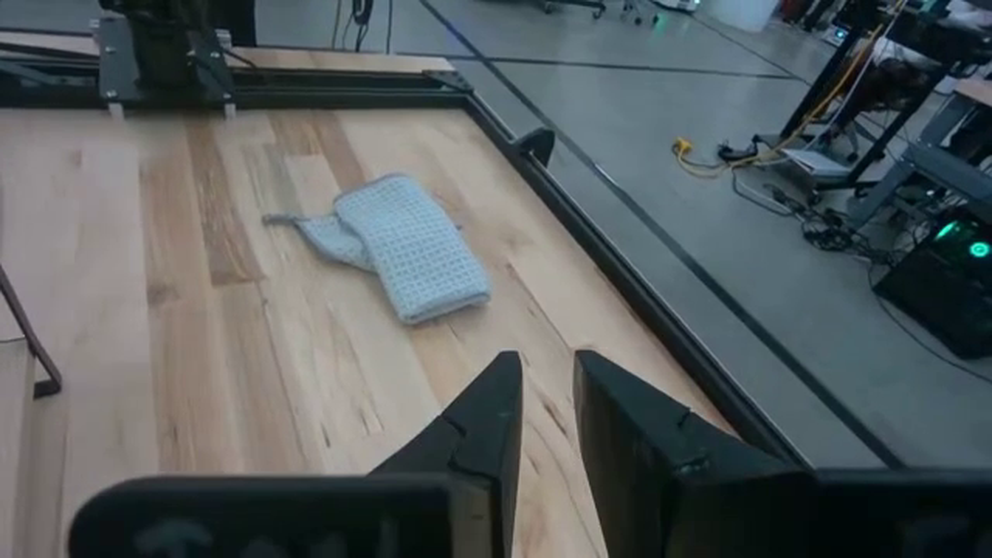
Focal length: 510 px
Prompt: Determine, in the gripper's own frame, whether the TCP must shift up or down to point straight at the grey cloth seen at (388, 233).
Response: Shift down.

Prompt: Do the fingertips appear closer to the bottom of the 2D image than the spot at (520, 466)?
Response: No.

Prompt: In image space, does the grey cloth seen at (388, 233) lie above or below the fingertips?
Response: The grey cloth seen at (388, 233) appears above the fingertips in the photo.

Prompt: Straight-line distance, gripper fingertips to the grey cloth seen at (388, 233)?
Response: It's 36.0 cm.

